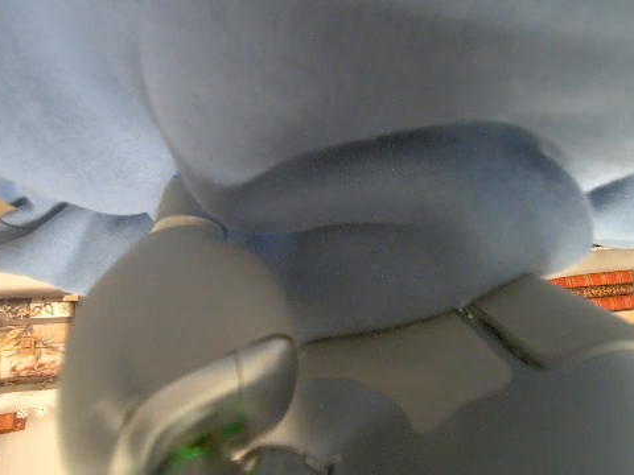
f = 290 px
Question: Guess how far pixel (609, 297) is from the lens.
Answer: 494mm

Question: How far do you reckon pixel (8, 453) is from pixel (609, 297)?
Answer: 936mm

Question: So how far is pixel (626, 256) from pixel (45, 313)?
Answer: 928mm

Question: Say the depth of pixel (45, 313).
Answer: 425mm

